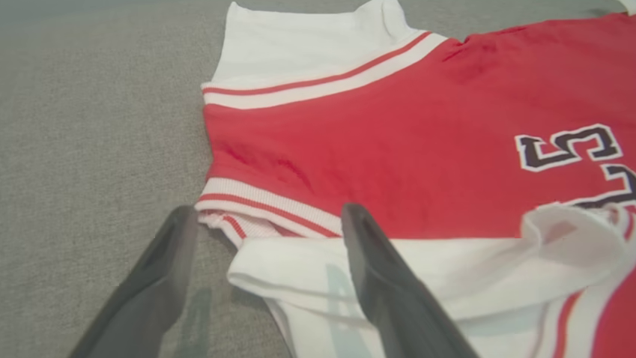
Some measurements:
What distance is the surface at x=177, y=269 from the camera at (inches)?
3.2

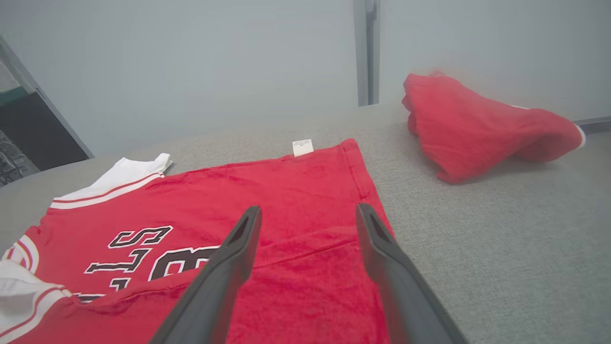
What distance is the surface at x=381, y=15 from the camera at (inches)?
23.4

